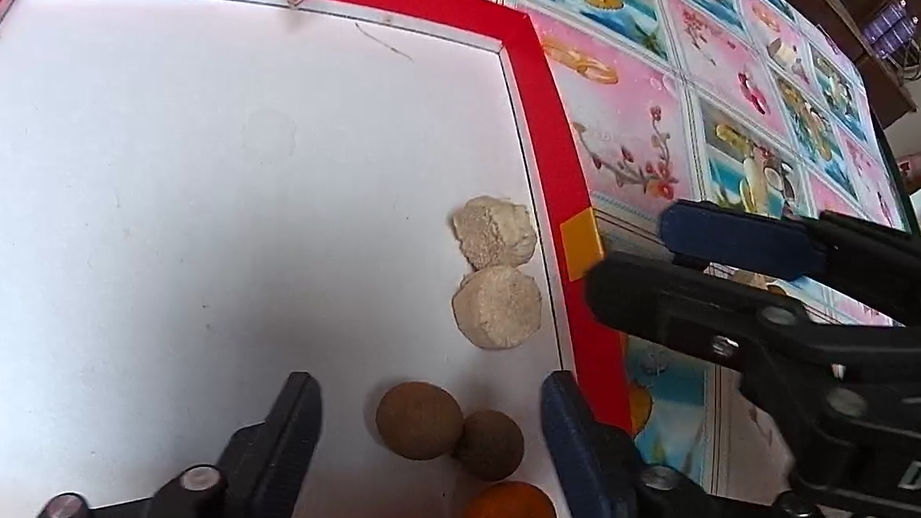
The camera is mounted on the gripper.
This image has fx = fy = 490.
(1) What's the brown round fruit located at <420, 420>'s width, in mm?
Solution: That'd be about 25 mm.
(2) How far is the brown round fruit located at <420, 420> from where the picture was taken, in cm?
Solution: Around 13.4 cm.
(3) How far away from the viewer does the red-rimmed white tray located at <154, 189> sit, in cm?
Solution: Looks like 14.7 cm.
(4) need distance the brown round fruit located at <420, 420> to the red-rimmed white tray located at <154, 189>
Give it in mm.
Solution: ~115 mm
